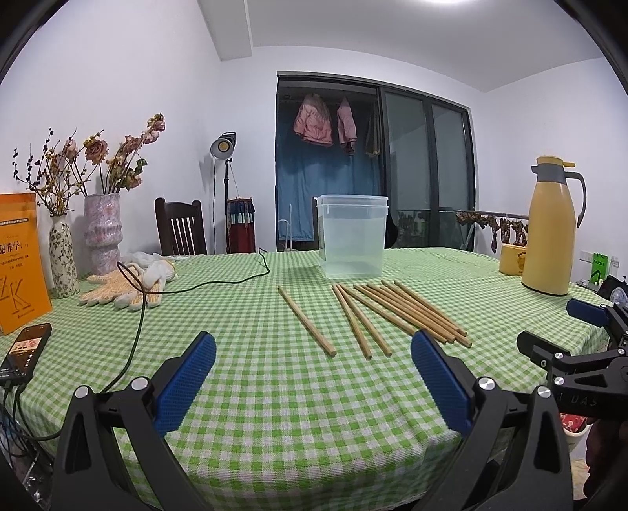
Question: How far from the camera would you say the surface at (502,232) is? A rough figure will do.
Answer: 158 cm.

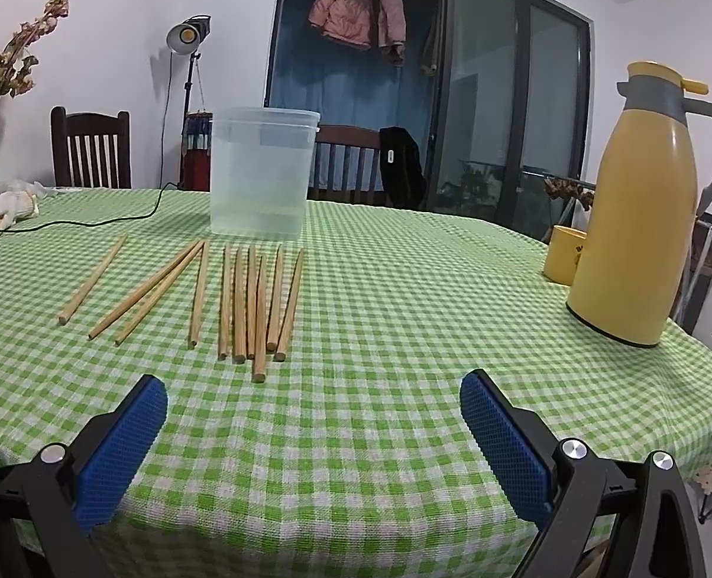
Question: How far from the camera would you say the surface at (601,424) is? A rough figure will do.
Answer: 19 cm.

